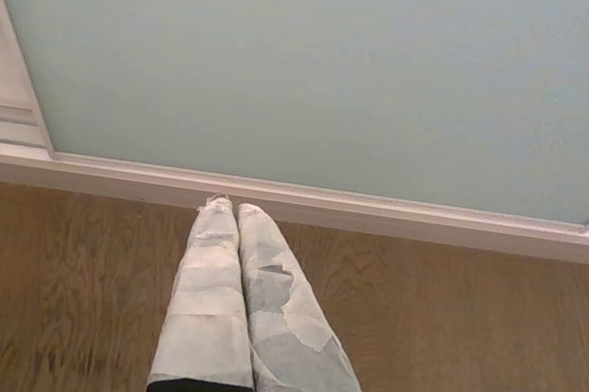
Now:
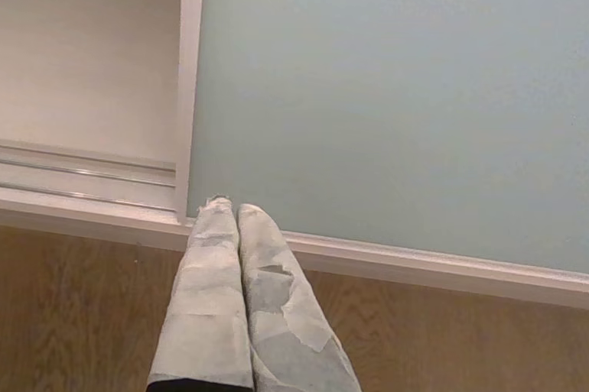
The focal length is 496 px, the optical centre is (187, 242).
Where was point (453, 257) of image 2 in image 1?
[441, 208]
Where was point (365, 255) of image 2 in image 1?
[358, 207]
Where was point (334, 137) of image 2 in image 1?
[326, 80]
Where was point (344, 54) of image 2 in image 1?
out of view
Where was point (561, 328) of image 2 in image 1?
[546, 279]
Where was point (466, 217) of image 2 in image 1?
[452, 163]
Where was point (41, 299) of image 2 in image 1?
[49, 250]
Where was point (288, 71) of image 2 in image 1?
[282, 10]
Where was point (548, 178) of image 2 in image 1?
[527, 119]
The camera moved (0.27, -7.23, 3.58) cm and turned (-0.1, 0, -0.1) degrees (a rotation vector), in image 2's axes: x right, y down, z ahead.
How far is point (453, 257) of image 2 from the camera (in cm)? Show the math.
Same point in image 1: (441, 208)
Lens distortion: small
With the camera's turn undone = (441, 208) rotated by (0.1, 0, 0.1) degrees = (441, 208)
Disparity in y = 208 - 257 = -49 px
Pixels from centre = 208 - 242 = -34 px
Depth = (focal length · move down - pixels from centre · move ahead) / disparity = (496 · (-7.23) - (-34) · 3.58) / (-49) = (-3586.08 - (-121.72)) / (-49) = -3464.36 / (-49) = 70.7 cm
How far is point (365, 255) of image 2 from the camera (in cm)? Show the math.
Same point in image 1: (358, 207)
Lens distortion: small
With the camera's turn undone = (358, 207) rotated by (0.1, 0, 0.1) degrees = (358, 206)
Disparity in y = 206 - 255 = -49 px
Pixels from centre = 206 - 242 = -36 px
Depth = (focal length · move down - pixels from centre · move ahead) / disparity = (496 · (-7.23) - (-36) · 3.58) / (-49) = (-3586.08 - (-128.88)) / (-49) = -3457.2 / (-49) = 70.6 cm
